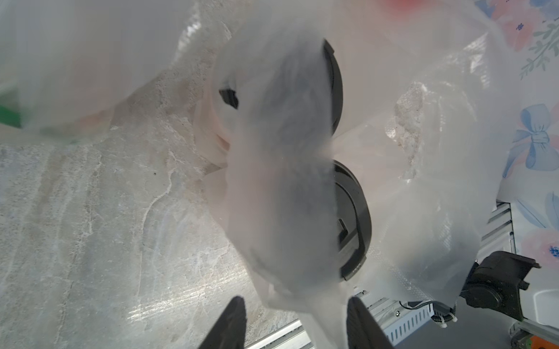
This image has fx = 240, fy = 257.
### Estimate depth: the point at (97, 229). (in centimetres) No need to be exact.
27

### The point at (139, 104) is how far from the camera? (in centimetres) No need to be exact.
28

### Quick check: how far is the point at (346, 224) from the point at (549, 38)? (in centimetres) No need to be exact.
67

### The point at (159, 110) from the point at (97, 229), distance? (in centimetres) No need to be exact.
13

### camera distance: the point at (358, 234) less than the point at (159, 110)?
yes

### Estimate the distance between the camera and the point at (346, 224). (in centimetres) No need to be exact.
17

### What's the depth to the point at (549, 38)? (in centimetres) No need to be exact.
46

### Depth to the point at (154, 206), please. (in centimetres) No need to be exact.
29

